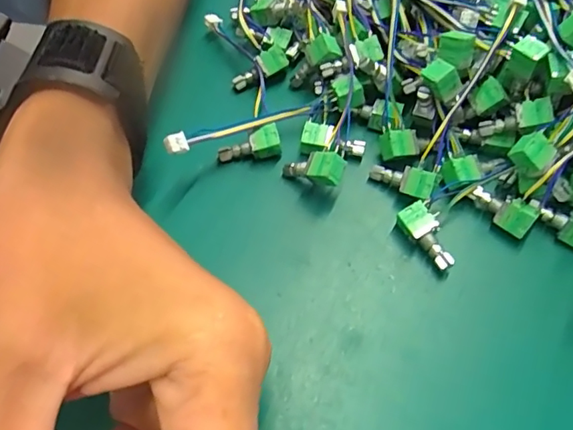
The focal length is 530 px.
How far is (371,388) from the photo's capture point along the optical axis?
0.629 ft

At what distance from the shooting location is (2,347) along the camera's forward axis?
119 mm

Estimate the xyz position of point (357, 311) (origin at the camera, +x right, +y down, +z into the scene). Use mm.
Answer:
(27, 37, 207)

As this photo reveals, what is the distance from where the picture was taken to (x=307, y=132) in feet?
0.775

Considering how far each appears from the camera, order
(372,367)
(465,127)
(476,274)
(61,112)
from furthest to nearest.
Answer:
(465,127) > (476,274) > (372,367) > (61,112)

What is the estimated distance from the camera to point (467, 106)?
233 mm

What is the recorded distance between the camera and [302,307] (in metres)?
0.209

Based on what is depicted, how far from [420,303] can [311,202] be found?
63mm

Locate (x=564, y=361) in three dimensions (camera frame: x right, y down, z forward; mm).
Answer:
(101, 53, 198)

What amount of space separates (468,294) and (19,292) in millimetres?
161

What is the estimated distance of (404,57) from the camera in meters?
0.240

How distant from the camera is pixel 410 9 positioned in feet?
0.819

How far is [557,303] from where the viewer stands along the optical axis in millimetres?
209

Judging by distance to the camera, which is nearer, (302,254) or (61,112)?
(61,112)

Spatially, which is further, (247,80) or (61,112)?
(247,80)

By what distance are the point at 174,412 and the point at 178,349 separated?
0.015 meters

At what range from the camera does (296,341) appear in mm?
201

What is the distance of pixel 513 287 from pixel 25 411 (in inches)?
6.95

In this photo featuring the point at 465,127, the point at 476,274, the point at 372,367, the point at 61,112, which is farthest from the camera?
the point at 465,127

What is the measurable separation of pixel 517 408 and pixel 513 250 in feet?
0.206

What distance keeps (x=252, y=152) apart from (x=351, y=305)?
0.265 ft

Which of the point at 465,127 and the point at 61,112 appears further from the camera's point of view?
the point at 465,127

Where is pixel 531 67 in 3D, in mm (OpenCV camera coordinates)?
(96, -58, 212)
